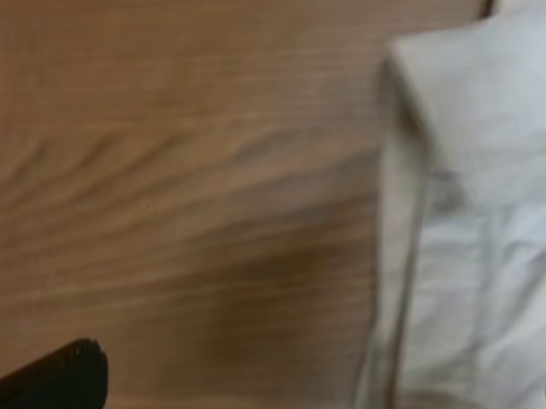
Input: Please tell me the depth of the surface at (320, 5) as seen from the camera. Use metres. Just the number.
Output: 0.203
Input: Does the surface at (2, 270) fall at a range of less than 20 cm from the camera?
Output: No
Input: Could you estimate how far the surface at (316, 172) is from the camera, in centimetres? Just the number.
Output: 20.4
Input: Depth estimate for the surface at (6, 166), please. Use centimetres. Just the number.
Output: 24.0
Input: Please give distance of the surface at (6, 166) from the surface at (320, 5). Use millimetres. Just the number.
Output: 167
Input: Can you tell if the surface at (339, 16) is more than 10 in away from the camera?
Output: No
